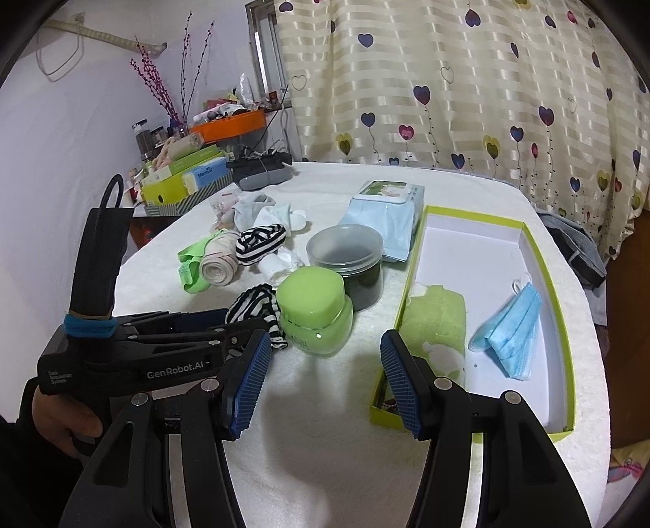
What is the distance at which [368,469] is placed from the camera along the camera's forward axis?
123mm

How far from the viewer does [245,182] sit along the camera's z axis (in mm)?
543

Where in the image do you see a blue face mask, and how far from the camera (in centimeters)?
[510,329], 14.3 centimeters

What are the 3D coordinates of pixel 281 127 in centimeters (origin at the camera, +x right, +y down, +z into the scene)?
(-16.2, -56.2, 84.5)

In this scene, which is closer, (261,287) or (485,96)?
(261,287)

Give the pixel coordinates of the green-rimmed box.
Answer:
(565, 325)

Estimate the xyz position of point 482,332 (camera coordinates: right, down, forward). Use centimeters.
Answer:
(12.2, 4.6, 15.9)

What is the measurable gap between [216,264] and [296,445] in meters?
0.214

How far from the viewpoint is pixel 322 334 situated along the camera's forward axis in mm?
178

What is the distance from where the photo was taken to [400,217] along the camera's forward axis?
0.252 metres

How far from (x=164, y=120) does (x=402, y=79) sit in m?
1.167

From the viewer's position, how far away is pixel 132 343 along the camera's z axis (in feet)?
0.346

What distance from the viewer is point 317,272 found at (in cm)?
19.3

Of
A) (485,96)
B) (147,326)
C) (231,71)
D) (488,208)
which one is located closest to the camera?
(147,326)

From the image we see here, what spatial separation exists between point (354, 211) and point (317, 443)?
8.81 inches

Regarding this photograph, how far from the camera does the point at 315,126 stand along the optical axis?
0.669 metres

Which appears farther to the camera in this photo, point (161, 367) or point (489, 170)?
point (489, 170)

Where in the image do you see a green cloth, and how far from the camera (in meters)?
(437, 321), 0.166 meters

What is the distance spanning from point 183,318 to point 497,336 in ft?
0.830

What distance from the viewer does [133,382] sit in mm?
90
